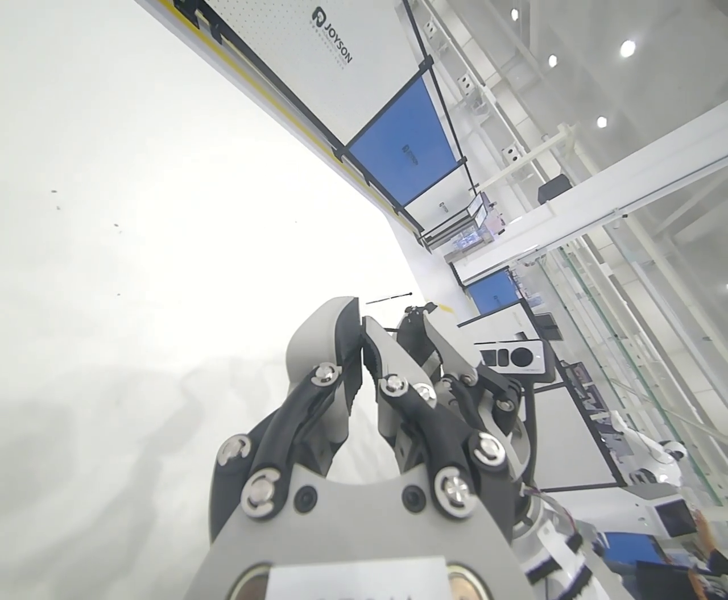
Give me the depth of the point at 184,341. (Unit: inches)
7 in.

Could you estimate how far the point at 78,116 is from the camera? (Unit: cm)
17 cm.

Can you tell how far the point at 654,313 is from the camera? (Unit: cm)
378 cm.

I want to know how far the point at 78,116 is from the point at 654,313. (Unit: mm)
5882 mm.

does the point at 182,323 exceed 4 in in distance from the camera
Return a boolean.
True

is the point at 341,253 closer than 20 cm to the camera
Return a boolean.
False

